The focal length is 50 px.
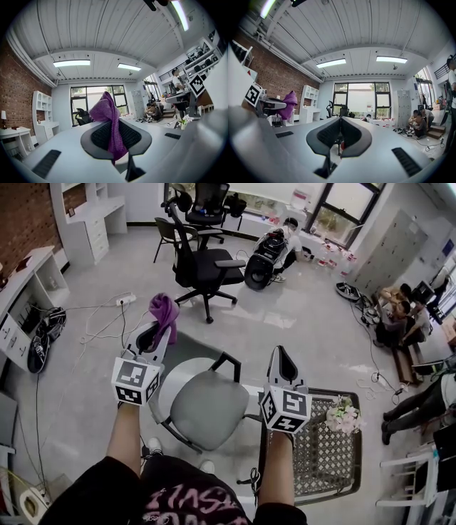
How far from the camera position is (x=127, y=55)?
69.84 inches

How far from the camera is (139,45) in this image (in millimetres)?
1412

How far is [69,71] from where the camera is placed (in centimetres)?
193.1

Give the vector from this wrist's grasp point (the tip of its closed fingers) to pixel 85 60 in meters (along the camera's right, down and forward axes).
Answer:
(-0.842, -0.990, 1.254)

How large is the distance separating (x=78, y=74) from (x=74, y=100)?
59.14 inches

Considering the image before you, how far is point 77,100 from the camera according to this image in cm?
268.7

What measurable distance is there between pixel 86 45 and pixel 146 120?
12.992ft

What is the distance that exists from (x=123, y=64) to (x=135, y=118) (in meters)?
2.936

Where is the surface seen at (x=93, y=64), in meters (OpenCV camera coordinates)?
(-0.837, -1.111, 2.016)

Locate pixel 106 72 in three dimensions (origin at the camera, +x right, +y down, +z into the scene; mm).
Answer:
(-391, -1016, 2715)

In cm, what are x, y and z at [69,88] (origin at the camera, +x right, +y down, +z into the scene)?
(-244.1, -20.4, 246.9)

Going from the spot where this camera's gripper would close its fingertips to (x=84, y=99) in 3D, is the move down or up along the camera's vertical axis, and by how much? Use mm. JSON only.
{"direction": "down", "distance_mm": 406}

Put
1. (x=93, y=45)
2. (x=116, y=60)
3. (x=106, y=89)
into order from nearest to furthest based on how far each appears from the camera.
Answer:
1. (x=93, y=45)
2. (x=116, y=60)
3. (x=106, y=89)

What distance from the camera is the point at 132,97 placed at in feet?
10.404

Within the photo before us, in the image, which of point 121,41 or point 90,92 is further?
point 90,92

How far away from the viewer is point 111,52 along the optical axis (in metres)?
1.514

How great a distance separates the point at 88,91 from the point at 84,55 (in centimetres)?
204.0

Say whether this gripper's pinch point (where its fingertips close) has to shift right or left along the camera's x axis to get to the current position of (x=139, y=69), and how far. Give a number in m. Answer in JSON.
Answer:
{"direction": "right", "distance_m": 1.195}

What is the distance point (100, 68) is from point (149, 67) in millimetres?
2683

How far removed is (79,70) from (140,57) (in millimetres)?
2737

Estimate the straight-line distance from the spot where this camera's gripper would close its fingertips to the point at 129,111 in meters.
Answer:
3.798

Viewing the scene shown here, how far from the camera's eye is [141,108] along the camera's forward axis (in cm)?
319.6

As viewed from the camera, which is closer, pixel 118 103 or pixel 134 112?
pixel 134 112

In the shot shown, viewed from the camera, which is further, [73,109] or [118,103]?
[118,103]

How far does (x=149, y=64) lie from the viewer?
7.703 ft

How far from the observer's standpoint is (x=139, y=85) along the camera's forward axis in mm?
4367

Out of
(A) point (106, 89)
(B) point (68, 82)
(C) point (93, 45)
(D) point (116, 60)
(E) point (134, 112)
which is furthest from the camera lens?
(A) point (106, 89)
